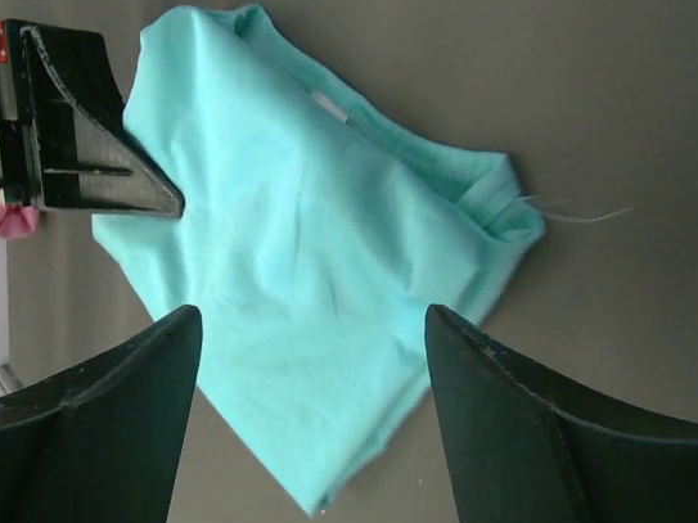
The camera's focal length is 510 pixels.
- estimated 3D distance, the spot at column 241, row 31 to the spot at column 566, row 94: 17.6 centimetres.
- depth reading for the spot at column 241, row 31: 27.0 centimetres.
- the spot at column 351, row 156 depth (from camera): 21.0 centimetres.
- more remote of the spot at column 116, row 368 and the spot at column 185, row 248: The spot at column 185, row 248.
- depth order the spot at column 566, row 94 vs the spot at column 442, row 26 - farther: The spot at column 442, row 26.
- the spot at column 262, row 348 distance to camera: 24.6 centimetres.
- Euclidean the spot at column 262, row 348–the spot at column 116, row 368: 15.5 centimetres.
